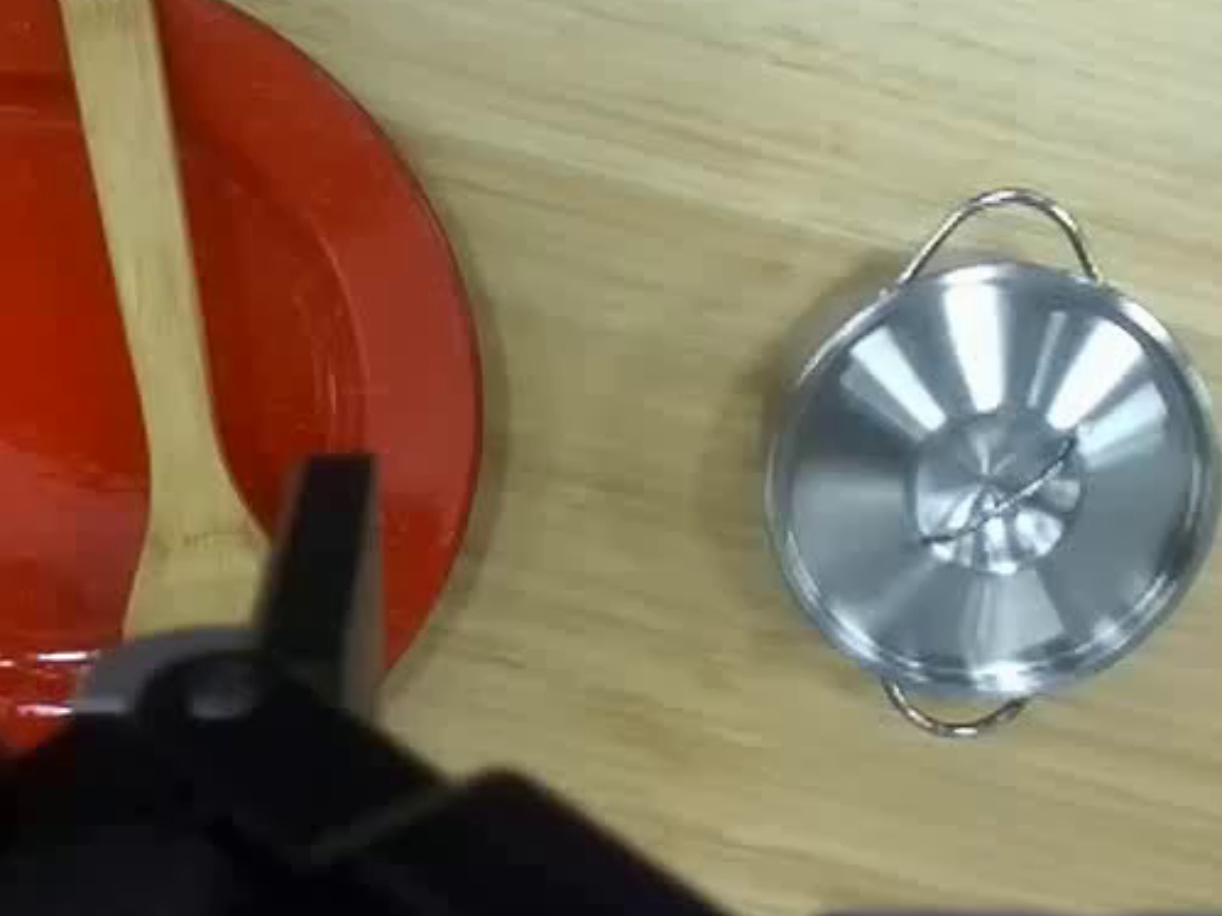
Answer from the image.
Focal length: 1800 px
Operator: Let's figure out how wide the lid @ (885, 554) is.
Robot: 0.122 metres
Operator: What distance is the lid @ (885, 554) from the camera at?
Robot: 0.484 metres
